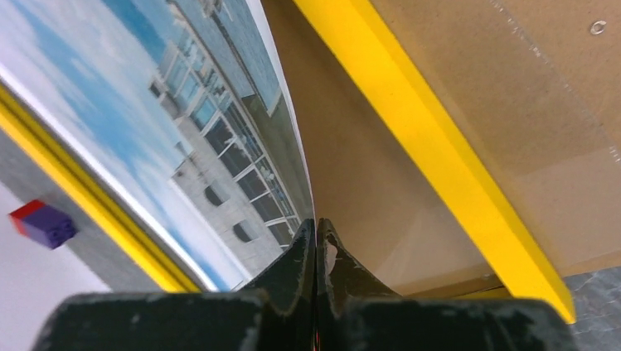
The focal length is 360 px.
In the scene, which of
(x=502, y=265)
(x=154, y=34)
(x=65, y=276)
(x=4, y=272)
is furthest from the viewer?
(x=65, y=276)

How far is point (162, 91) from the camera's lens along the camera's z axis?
242 mm

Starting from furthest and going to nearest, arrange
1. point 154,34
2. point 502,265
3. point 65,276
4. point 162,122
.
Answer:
point 65,276, point 162,122, point 154,34, point 502,265

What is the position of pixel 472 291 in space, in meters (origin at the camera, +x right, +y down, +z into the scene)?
(0.104, 0.075, 0.224)

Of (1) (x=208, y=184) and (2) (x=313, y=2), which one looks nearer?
(2) (x=313, y=2)

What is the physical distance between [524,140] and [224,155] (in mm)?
180

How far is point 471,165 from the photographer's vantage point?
0.542 feet

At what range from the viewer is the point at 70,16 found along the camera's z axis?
24.4 centimetres

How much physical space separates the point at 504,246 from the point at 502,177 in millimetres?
35

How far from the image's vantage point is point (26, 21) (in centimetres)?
26.9

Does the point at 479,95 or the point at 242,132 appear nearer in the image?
the point at 479,95

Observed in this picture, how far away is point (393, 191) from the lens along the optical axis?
0.211 metres

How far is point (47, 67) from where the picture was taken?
0.943 feet

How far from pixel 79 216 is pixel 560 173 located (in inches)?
18.33

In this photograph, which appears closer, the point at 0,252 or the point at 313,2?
the point at 313,2

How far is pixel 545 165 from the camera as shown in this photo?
0.166 metres

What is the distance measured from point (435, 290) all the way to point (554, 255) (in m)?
0.076

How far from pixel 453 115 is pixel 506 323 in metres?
0.157

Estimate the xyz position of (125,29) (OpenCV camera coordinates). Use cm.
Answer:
(-11.6, -9.2, 22.9)

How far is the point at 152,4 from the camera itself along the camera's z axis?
0.209 metres

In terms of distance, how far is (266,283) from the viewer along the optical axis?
82mm

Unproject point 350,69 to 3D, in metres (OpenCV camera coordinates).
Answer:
(0.018, -0.047, 0.161)

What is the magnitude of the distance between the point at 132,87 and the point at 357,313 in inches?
10.50
